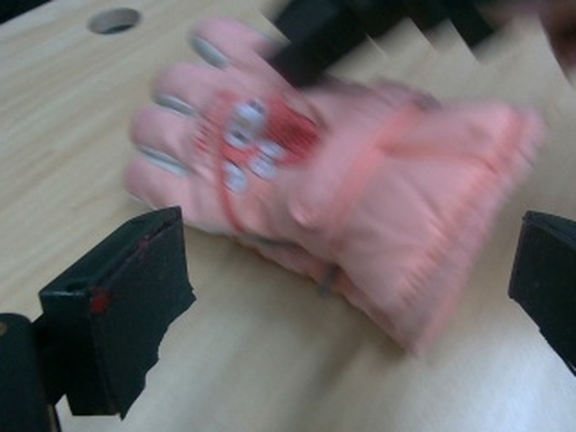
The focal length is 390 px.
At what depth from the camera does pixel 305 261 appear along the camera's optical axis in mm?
202

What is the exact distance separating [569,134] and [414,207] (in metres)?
0.21

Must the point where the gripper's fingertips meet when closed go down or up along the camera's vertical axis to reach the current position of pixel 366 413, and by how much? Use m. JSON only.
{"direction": "down", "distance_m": 0.082}

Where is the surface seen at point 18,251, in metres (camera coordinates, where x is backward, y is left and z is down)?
(-0.239, 0.158, 0.021)

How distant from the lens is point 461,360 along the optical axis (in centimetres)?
18.5

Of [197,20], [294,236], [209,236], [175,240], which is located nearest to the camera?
[175,240]

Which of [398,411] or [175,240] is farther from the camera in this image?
[398,411]

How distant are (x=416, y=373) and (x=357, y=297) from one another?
4.5cm

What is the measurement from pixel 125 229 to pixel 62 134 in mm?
257

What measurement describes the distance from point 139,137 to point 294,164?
0.09m

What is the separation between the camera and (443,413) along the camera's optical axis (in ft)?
0.56

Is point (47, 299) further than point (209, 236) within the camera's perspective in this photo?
No

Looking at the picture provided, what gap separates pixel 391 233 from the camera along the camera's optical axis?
13.9 centimetres

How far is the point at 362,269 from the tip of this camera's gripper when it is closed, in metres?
0.04

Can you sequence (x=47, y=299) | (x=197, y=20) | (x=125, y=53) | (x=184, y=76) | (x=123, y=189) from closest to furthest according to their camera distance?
(x=47, y=299) < (x=184, y=76) < (x=123, y=189) < (x=125, y=53) < (x=197, y=20)

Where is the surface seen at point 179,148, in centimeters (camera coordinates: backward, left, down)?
(-19.3, 5.2, -3.3)

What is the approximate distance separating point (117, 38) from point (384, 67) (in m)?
0.24

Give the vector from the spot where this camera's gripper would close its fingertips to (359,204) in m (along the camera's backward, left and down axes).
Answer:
(-0.033, -0.010, -0.012)

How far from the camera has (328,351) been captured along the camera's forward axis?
19.2 centimetres

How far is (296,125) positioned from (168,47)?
248mm

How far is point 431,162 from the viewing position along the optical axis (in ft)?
0.46

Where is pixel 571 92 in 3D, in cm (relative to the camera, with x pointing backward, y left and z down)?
(-29.4, -22.5, -9.8)

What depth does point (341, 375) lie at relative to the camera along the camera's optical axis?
0.607 ft

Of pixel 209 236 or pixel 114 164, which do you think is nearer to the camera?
pixel 209 236

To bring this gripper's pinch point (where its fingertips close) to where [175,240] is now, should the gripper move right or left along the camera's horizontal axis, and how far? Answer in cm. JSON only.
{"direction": "left", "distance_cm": 4.3}

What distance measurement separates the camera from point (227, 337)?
0.20m

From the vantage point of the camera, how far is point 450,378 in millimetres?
180
